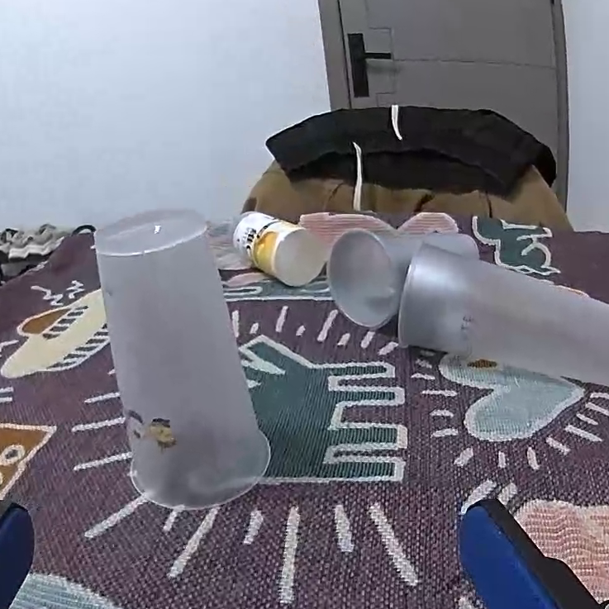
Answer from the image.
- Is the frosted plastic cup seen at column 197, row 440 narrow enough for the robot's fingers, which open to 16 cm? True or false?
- true
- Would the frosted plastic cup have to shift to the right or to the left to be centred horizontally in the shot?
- right
